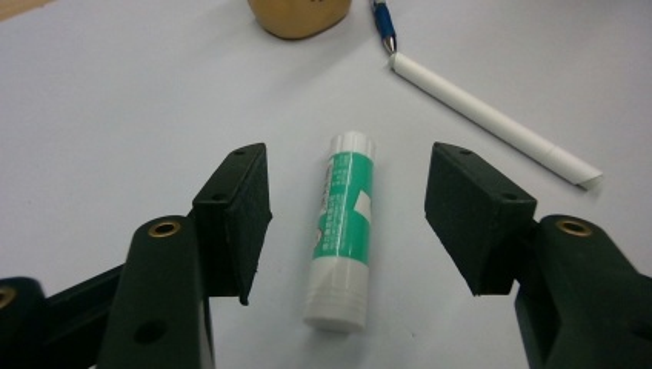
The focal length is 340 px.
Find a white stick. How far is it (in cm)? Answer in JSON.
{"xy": [531, 143], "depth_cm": 19.1}
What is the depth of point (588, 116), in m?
0.213
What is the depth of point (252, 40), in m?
0.267
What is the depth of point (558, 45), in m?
0.253
